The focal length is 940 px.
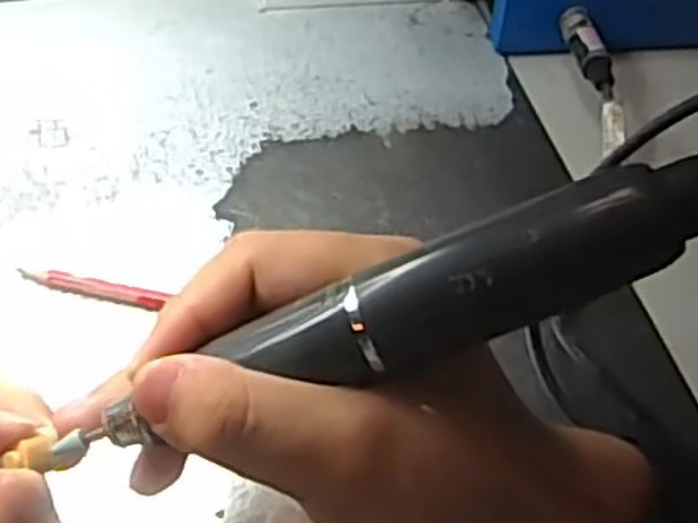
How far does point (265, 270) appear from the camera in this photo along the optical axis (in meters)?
0.244

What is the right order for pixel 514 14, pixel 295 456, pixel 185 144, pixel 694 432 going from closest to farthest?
1. pixel 295 456
2. pixel 694 432
3. pixel 185 144
4. pixel 514 14

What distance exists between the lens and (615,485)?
0.275 m

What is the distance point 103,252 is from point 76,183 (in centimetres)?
4.6

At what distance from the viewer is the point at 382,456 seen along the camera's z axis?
22.3 cm

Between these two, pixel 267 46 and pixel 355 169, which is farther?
pixel 267 46

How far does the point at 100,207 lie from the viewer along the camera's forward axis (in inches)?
16.64

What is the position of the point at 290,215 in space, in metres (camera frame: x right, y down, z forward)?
(-0.027, -0.021, 0.430)

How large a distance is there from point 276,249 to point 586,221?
3.09 inches

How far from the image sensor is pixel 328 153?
17.95 inches

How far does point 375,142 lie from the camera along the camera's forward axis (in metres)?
0.464

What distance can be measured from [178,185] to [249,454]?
24.0cm

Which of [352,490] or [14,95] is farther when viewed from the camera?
[14,95]

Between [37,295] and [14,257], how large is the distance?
0.074 feet

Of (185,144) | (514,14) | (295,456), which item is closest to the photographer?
(295,456)

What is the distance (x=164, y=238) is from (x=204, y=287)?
0.581ft

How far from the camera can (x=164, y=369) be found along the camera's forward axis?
22.0cm

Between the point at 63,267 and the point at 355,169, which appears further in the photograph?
the point at 355,169

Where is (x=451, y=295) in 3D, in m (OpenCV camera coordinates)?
(0.024, 0.008, 0.220)

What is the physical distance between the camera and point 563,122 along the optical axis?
49.0 centimetres

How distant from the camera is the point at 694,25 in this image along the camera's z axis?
0.522 meters

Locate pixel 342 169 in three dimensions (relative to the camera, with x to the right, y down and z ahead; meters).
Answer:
(-0.003, -0.044, 0.450)

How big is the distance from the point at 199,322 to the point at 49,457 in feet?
0.185
